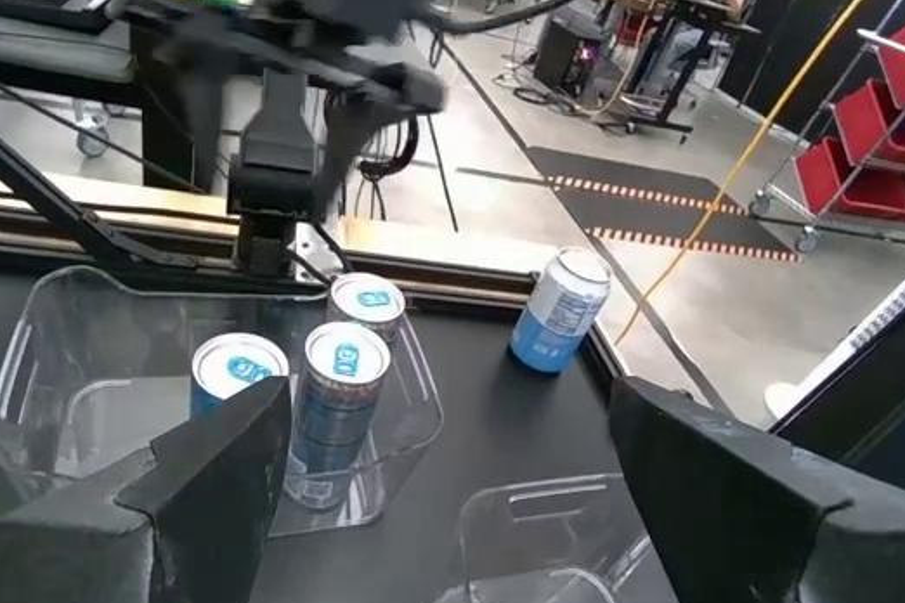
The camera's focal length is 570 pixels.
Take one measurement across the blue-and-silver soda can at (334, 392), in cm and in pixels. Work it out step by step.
Actual span ≈ 12.9 cm
Opposite edges: (299, 502), (357, 324)
Span in the image = √((357 - 299)² + (502 - 324)²) = 187 px
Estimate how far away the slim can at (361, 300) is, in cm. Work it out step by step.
Actual span ≈ 5.1 cm
Opposite edges: (332, 288), (400, 318)
Span in the image = √((400 - 332)² + (318 - 288)²) = 74 px
Distance = focal length · actual span / span in the image = 570 · 5.1 / 74 = 39.3 cm
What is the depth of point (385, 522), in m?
0.419
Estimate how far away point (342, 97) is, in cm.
33.6
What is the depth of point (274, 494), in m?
0.098
